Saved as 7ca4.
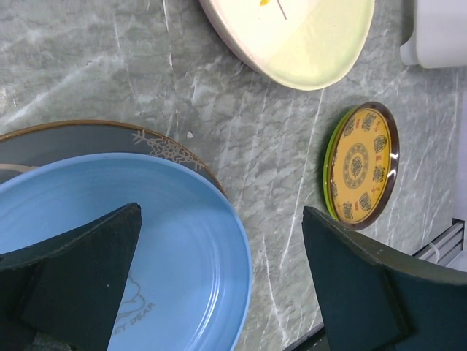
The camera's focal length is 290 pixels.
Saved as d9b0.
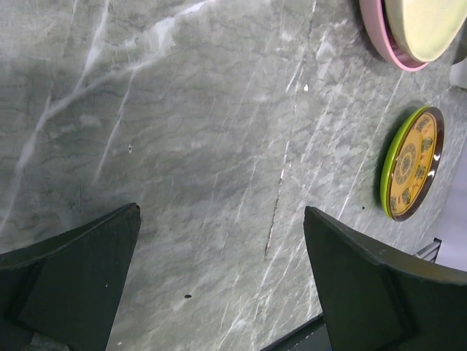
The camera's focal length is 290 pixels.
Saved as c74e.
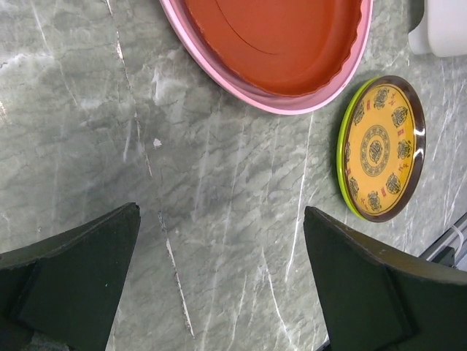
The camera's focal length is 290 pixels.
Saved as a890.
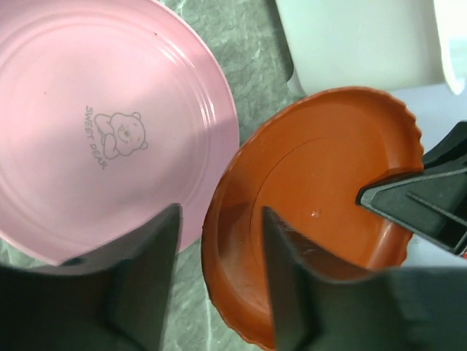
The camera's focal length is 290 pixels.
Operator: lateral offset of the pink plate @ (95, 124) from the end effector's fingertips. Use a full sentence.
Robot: Taken left-right from the claw, the pink plate @ (95, 124) is located 9.4 centimetres left.
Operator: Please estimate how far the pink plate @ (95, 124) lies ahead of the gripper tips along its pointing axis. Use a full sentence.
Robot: Projected onto the approach axis, the distance from the fingertips to the pink plate @ (95, 124) comes to 7.7 centimetres.
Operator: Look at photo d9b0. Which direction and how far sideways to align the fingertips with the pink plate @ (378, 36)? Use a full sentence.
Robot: Measured left/right from the fingertips, the pink plate @ (378, 36) sits 11.9 centimetres right.
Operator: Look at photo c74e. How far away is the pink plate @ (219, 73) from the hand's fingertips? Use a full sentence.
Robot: The pink plate @ (219, 73) is located 8.0 centimetres from the end effector's fingertips.
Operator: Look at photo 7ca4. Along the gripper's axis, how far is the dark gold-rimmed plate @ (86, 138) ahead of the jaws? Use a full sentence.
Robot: Projected onto the approach axis, the distance from the fingertips to the dark gold-rimmed plate @ (86, 138) comes to 3.8 centimetres.
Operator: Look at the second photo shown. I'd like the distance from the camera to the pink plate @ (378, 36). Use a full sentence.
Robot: The camera is separated from the pink plate @ (378, 36) by 22.2 centimetres.
